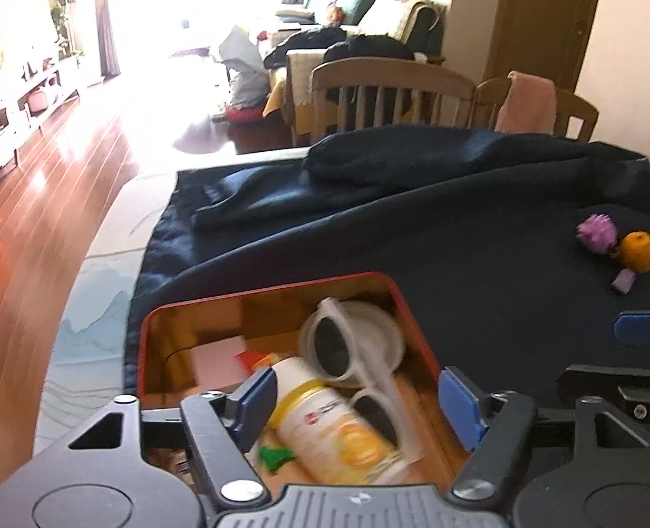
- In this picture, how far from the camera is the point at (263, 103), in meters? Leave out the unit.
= 2.301
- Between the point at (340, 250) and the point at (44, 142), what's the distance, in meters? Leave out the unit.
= 3.379
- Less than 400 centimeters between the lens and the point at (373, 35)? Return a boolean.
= true
